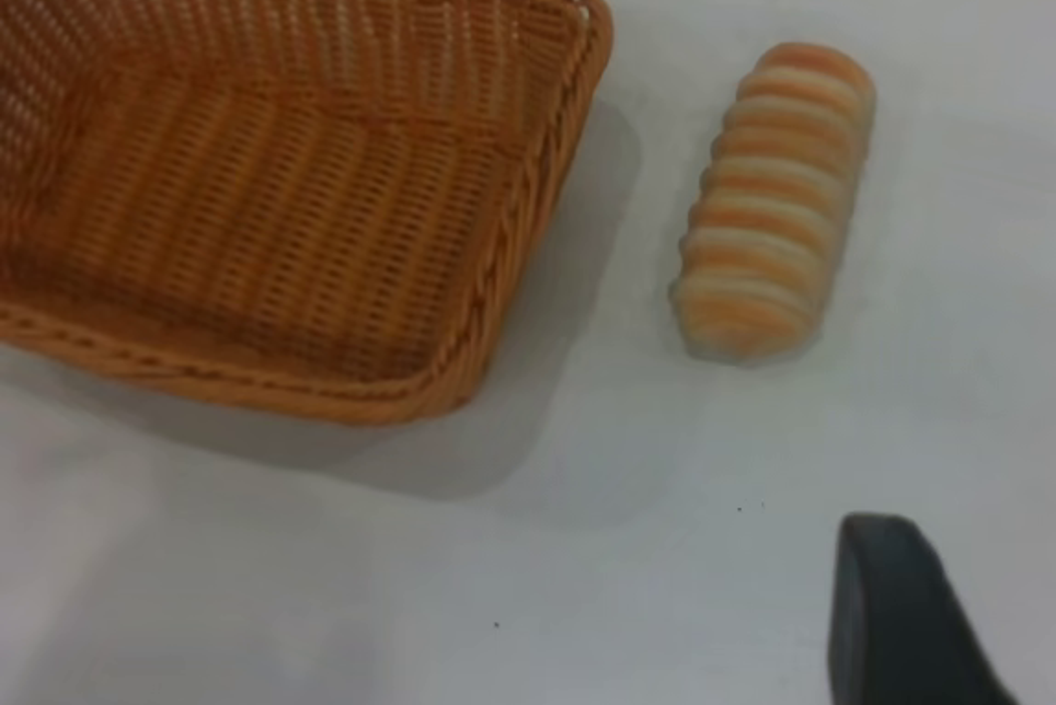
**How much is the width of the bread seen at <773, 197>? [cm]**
6.2 cm

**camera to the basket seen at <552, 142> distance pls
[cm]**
42.9 cm

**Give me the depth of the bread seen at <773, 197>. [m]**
0.451 m

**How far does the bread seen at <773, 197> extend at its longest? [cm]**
14.4 cm

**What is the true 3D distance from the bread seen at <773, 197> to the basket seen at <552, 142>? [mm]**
93 mm

